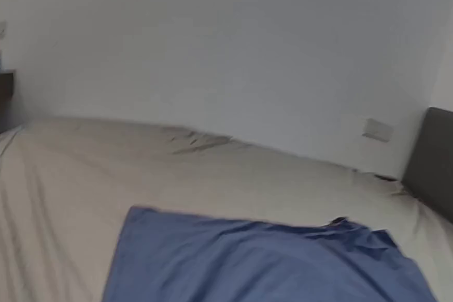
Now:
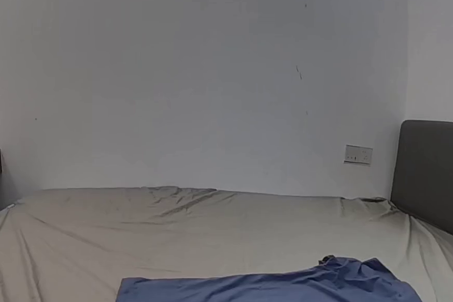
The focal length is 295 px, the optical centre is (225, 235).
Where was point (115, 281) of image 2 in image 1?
[123, 208]
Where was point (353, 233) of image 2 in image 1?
[363, 204]
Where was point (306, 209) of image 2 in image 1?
[319, 172]
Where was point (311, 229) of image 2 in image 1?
[323, 192]
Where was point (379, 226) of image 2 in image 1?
[389, 203]
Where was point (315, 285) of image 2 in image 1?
[325, 243]
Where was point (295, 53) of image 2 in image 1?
[333, 17]
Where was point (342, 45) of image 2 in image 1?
[382, 21]
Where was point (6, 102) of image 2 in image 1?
[28, 24]
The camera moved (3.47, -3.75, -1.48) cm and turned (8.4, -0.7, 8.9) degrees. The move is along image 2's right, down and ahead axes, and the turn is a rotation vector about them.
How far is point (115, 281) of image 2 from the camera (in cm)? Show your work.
Same point in image 1: (123, 208)
Lens distortion: too large to triangulate
Estimated depth: about 61.0 cm
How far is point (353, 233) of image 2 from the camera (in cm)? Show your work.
Same point in image 1: (363, 204)
Lens distortion: too large to triangulate
Estimated depth: about 100.8 cm
